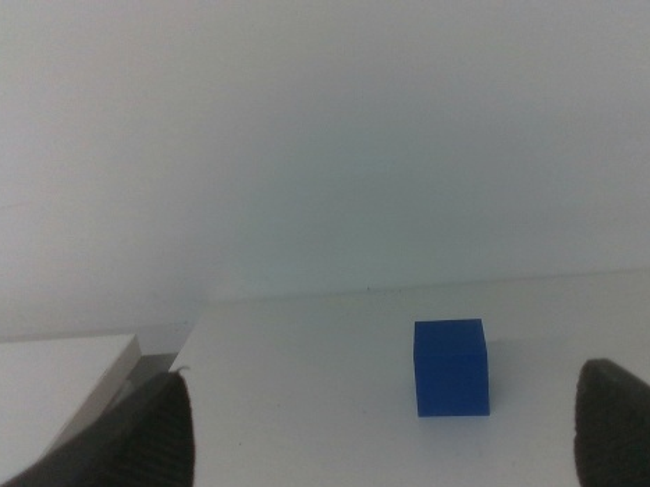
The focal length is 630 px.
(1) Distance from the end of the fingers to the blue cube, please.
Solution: 32.9 cm
